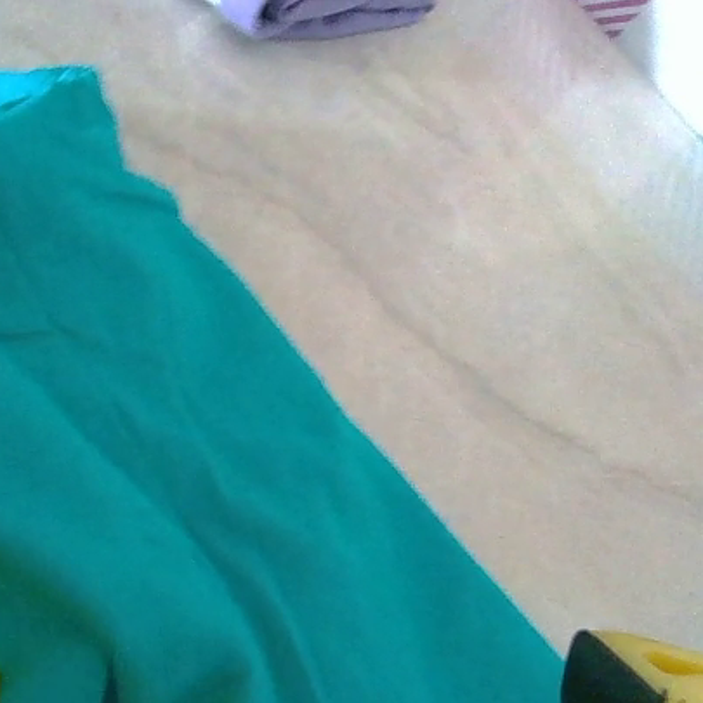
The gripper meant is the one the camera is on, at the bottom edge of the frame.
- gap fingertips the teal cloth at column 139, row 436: 8.1 cm
